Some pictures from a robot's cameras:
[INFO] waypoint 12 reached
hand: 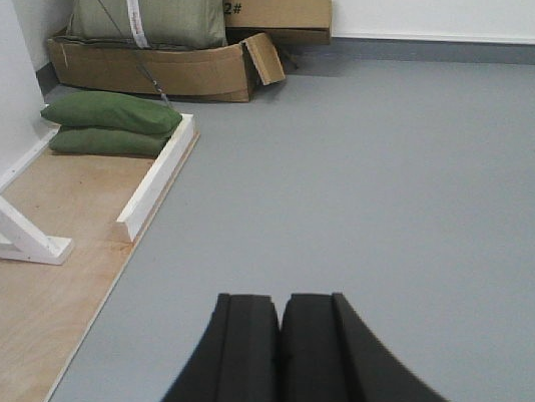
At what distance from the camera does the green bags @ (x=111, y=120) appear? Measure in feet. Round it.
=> Close to 6 feet.
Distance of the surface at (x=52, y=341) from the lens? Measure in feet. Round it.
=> About 4 feet.
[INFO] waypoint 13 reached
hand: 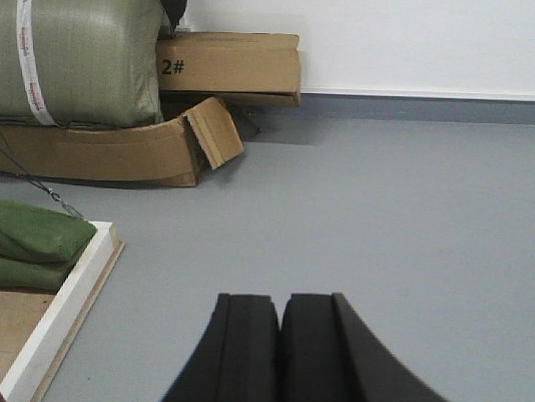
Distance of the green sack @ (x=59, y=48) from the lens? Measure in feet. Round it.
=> That's 5 feet.
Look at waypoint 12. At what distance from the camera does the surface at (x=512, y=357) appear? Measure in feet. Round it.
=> It's about 4 feet away.
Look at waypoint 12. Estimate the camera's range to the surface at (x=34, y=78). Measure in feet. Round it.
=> It's about 6 feet away.
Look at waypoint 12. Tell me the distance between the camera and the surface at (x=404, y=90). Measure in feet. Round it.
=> Roughly 7 feet from the viewpoint.
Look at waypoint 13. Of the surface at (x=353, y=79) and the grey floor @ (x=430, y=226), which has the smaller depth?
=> The closer one is the grey floor @ (x=430, y=226).
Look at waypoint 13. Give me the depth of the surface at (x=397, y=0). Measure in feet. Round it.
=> I'd estimate 6 feet.
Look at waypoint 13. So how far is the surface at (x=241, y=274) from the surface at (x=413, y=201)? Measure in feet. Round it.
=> My estimate is 2 feet.
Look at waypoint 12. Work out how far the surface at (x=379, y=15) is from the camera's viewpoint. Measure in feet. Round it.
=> Close to 8 feet.
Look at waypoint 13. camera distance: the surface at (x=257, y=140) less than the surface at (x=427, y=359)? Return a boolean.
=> False
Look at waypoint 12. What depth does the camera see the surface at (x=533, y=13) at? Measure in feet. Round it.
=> Estimated at 8 feet.
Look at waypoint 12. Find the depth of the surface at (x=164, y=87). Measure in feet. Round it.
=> Somewhere near 7 feet.
